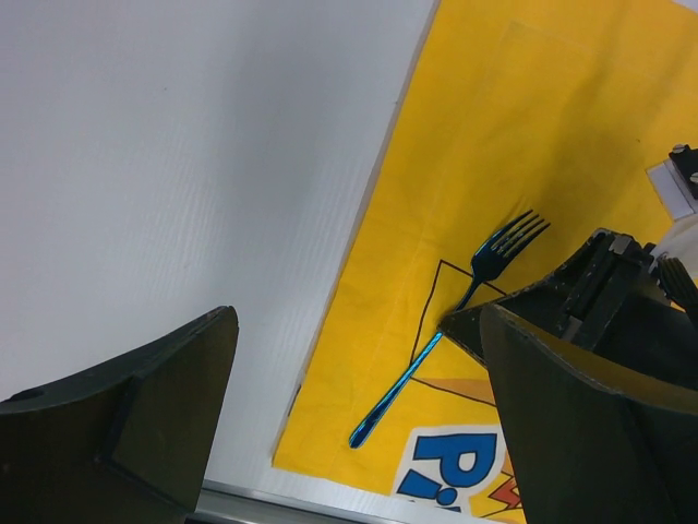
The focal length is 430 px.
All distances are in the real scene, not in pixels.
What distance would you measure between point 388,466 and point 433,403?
0.06 m

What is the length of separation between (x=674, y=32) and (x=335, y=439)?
35.4 centimetres

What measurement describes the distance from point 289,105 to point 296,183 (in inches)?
1.86

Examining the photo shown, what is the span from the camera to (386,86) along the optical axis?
0.850 ft

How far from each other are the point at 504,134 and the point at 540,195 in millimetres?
48

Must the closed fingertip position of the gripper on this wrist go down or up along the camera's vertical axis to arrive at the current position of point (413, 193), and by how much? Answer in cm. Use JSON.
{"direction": "up", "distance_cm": 6.4}

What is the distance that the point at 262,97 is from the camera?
10.06 inches

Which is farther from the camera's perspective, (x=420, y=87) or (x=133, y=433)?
(x=420, y=87)

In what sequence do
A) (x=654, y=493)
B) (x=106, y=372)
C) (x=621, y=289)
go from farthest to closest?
(x=621, y=289)
(x=106, y=372)
(x=654, y=493)

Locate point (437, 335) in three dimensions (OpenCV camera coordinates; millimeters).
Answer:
(59, 52, 303)

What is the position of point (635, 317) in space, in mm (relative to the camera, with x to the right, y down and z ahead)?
(134, 26, 201)

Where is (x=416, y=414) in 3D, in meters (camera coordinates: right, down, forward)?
(0.046, 0.114, 0.319)

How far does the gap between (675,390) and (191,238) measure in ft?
0.85

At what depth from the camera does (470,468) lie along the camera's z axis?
0.34 meters

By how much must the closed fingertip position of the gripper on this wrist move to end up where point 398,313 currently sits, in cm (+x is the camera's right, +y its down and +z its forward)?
(3.0, 1.6, 14.7)

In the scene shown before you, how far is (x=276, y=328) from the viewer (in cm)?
29.4

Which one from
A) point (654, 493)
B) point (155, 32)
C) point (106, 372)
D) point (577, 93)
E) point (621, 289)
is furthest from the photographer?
point (577, 93)

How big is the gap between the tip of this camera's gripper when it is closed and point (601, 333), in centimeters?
12.7

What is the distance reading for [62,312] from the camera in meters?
0.28

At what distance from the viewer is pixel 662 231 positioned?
296 millimetres

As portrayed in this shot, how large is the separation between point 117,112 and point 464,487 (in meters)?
0.37

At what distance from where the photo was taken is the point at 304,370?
30.3 cm

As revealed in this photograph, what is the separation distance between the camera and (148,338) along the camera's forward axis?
0.29m

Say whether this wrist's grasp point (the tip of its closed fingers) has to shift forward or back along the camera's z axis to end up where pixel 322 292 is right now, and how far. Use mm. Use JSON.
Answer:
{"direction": "forward", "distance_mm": 140}

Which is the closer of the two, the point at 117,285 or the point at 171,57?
the point at 171,57

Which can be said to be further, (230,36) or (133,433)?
(230,36)

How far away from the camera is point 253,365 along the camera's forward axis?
0.983 ft
